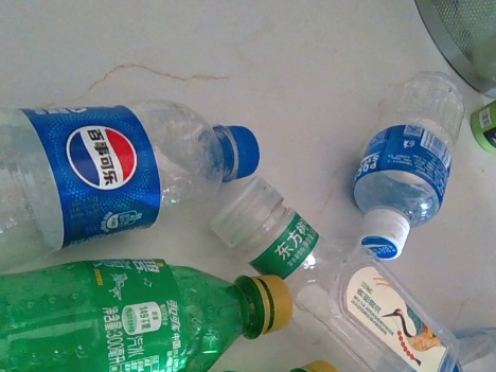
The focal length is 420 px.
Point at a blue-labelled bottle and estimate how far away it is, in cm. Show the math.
Location: (403, 175)
Endpoints: (365, 149), (447, 179)
Size in the image = sqrt((447 - 365)**2 + (179 - 149)**2) = 87 px
True size ~ 6.0 cm
Depth = focal length * true size / size in the image = 420 * 6.0 / 87 = 29.0 cm
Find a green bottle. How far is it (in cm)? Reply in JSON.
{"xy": [137, 329], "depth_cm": 15.1}
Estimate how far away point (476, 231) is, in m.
0.407
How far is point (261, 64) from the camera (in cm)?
29.8
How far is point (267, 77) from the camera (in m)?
0.299
